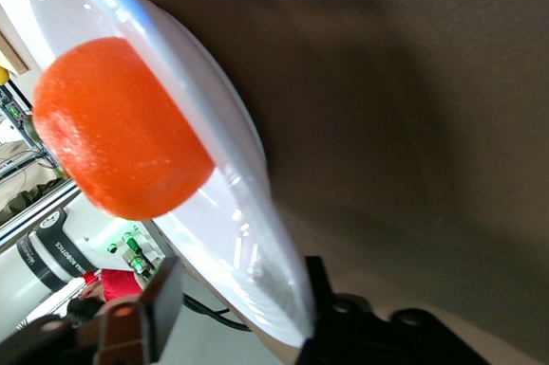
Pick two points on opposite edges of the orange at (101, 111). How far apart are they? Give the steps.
True size ≈ 6.3 cm
Opposite edges: (60, 57), (173, 207)
Size in the image = √((173 - 60)² + (207 - 57)²) = 188 px
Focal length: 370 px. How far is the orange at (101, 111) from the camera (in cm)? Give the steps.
Depth = focal length × true size / size in the image = 370 × 6.3 / 188 = 12.4 cm
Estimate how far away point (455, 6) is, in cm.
6.9
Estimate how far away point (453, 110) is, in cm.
8.2
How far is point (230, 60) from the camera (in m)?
0.135
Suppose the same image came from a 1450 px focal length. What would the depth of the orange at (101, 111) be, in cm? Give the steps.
Depth = focal length × true size / size in the image = 1450 × 6.3 / 188 = 48.6 cm
